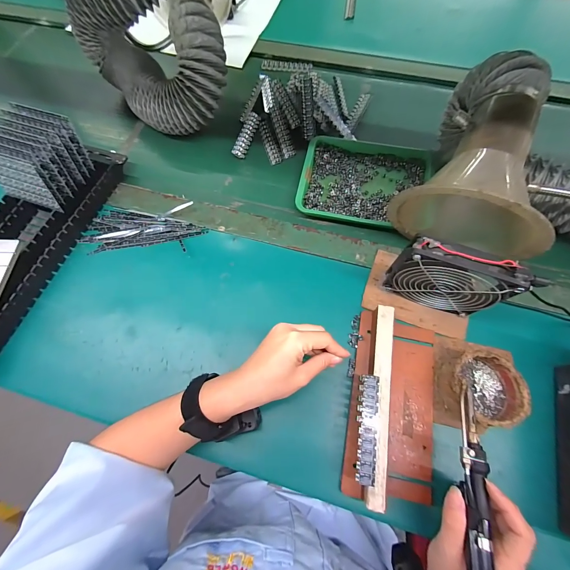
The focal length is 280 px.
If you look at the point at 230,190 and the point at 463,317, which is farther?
the point at 230,190

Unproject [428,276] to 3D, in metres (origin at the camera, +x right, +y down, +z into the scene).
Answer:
(0.167, -0.010, 0.323)

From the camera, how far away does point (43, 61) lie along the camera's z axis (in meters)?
0.741

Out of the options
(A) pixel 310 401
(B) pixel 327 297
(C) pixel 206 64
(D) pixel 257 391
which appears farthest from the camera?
(C) pixel 206 64

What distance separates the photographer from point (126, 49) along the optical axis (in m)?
0.513

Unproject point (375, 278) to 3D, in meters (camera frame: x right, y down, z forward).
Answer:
(0.135, -0.010, 0.415)

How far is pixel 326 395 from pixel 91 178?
0.515m

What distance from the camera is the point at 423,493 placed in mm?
313

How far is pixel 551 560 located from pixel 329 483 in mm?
264

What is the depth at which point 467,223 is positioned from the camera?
398mm

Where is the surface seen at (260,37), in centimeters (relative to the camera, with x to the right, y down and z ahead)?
(-5.5, -56.8, 63.9)

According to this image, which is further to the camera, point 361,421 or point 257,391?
point 361,421

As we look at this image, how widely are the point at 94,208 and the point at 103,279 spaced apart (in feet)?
0.434

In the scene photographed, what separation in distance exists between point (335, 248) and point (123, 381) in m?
0.354

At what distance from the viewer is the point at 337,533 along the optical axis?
0.356 m

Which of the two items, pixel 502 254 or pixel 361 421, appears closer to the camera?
pixel 361 421

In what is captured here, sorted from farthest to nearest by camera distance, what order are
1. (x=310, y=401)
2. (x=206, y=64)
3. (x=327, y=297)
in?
(x=206, y=64), (x=327, y=297), (x=310, y=401)

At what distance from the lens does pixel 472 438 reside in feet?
0.943

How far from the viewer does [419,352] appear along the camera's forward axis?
0.374 m

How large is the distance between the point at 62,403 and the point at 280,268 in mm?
336

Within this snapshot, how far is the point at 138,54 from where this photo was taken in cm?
52.3

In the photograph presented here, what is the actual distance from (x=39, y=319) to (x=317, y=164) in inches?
19.79

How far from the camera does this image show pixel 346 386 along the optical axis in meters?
0.363
